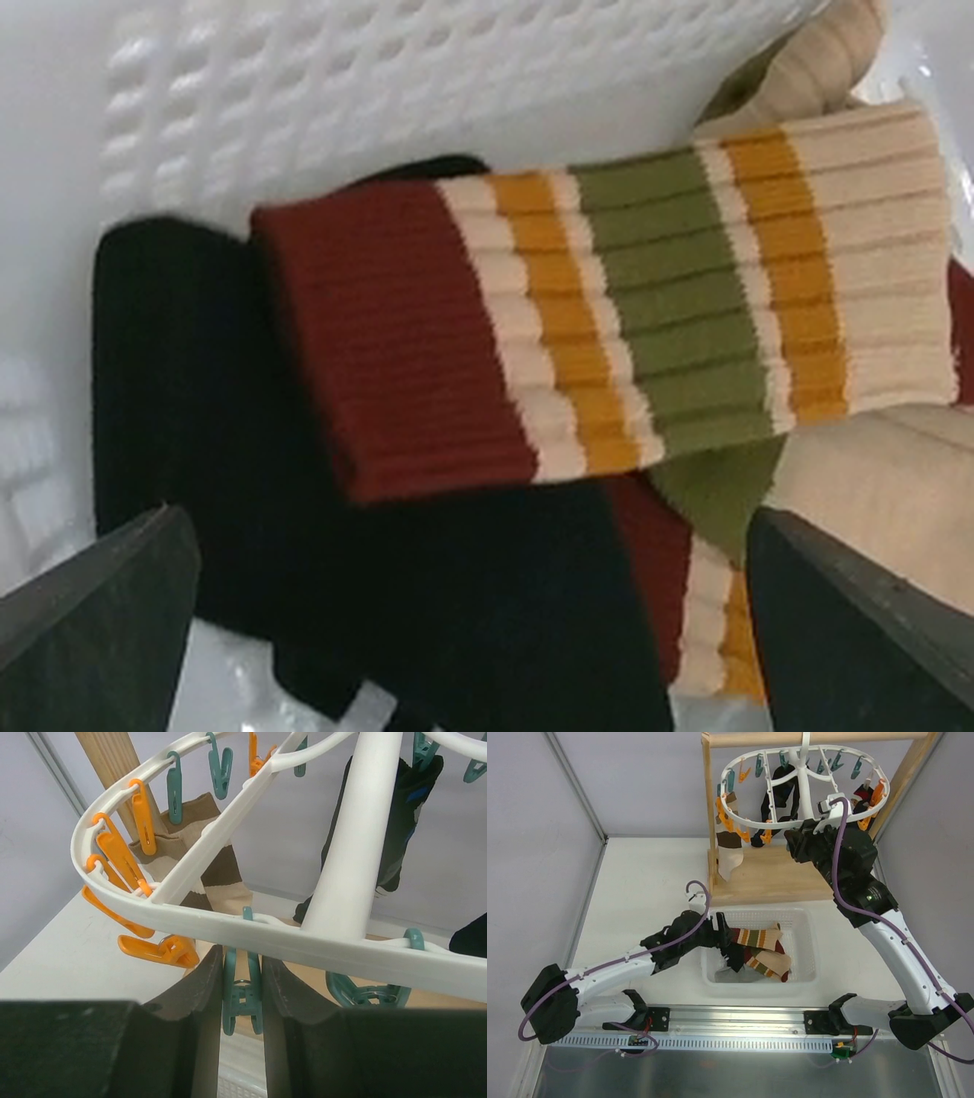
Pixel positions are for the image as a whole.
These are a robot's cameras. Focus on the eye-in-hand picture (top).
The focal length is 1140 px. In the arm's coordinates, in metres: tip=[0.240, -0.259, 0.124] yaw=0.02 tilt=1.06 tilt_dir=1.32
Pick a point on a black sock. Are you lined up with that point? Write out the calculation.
Black sock: at (419, 619)
Spot straight below the gripper: (264, 556)
Gap right in the picture ≈ 0.030 m
Gap up in the picture ≈ -0.013 m
Picture right, in the arm's axes = (cos(yaw), sin(yaw)) = (cos(0.02), sin(0.02)) = (1.000, 0.020)
Picture up, in the arm's axes = (-sin(yaw), cos(yaw)) = (-0.020, 1.000)
Move = gap right · picture right + gap up · picture up = 0.030 · (1.000, 0.020) + (-0.013) · (-0.020, 1.000) = (0.030, -0.012) m
New position = tip + move = (0.240, -0.259) + (0.030, -0.012) = (0.270, -0.271) m
Distance to move = √(0.030² + (-0.012)²) = 0.032 m
Lined up (within 0.02 m)? 0.032 ≥ 0.02, so no
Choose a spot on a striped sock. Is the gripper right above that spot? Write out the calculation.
Striped sock: at (619, 328)
Spot straight below the gripper: (264, 556)
Gap right in the picture ≈ 0.076 m
Gap up in the picture ≈ 0.047 m
Picture right, in the arm's axes = (cos(yaw), sin(yaw)) = (cos(0.02), sin(0.02)) = (1.000, 0.020)
Picture up, in the arm's axes = (-sin(yaw), cos(yaw)) = (-0.020, 1.000)
Move = gap right · picture right + gap up · picture up = 0.076 · (1.000, 0.020) + 0.047 · (-0.020, 1.000) = (0.075, 0.049) m
New position = tip + move = (0.240, -0.259) + (0.075, 0.049) = (0.315, -0.210) m
Distance to move = √(0.075² + 0.049²) = 0.090 m
Lined up (within 0.02 m)? 0.090 ≥ 0.02, so no
